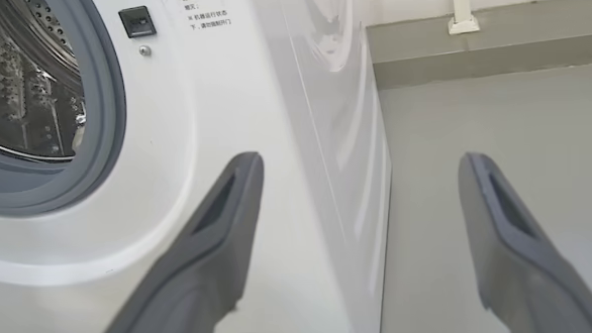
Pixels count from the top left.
Measure the straight-line distance from the point at (x=470, y=329) to the point at (x=177, y=184). (in centimetres)
38.7 cm
Give me the range from the camera to the point at (x=476, y=14). (in centimetres)
109.9 cm
Is it the point at (x=177, y=184) or the point at (x=470, y=329) that's closer to the camera?
The point at (x=177, y=184)
Tell me the distance from the viewpoint to the point at (x=208, y=70). (in centimetres)
35.0 cm
Please report the distance between the lens and the point at (x=1, y=53). (in centimetres)
69.1 cm
Say the depth of the point at (x=325, y=57). (in centimetres)
45.4 cm
So how far away from us is the point at (x=112, y=215) in this picture (centimetres)?
49.2 cm
